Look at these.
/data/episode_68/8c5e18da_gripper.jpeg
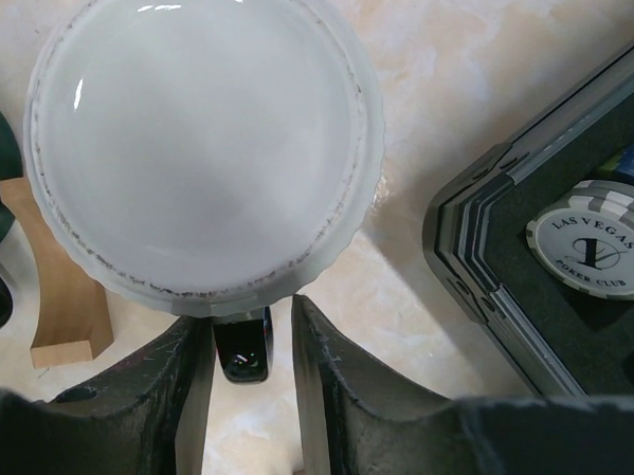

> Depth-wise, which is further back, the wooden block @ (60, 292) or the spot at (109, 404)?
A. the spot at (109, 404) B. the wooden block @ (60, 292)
B.
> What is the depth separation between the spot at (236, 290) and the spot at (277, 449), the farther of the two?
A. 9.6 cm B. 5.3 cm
A.
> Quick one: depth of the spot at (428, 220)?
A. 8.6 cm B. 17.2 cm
B.
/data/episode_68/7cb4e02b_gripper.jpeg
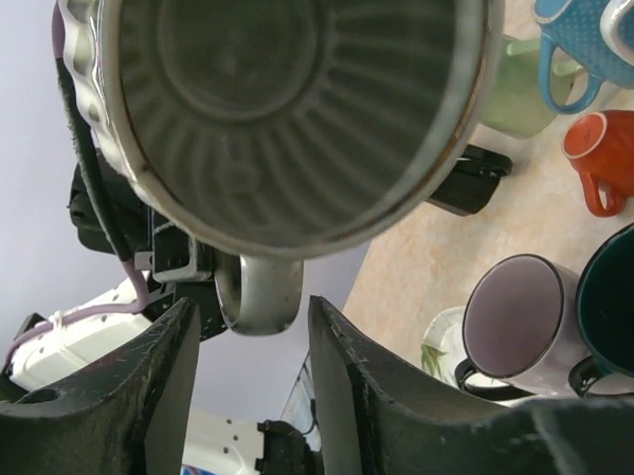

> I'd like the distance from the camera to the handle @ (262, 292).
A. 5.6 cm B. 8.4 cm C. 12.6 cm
C.
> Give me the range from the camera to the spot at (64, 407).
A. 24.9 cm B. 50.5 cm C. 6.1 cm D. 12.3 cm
C.
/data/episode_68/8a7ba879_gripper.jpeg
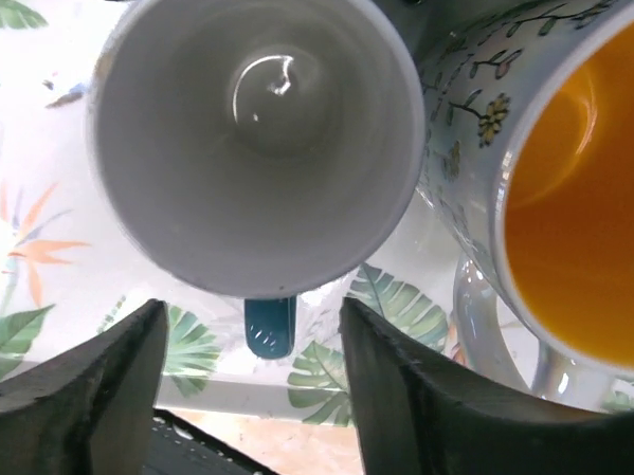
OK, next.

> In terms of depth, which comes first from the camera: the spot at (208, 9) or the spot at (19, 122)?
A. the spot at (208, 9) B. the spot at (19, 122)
A.
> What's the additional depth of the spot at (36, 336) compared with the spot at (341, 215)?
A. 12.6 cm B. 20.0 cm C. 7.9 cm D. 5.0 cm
A.
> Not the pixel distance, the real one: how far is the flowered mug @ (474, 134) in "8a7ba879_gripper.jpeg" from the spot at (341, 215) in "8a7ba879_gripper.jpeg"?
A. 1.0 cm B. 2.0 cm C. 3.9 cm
C.
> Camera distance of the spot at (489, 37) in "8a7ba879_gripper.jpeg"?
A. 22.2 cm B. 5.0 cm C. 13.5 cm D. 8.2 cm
C.
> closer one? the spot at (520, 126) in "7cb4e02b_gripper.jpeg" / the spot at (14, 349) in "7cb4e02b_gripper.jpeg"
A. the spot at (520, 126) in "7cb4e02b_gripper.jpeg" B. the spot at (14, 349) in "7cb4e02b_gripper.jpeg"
B.
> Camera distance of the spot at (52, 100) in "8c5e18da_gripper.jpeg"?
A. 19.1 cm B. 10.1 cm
B.
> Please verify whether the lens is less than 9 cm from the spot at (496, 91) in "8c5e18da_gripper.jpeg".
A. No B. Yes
A.
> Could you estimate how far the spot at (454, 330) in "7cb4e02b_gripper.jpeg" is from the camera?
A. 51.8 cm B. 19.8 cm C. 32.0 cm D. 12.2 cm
A.
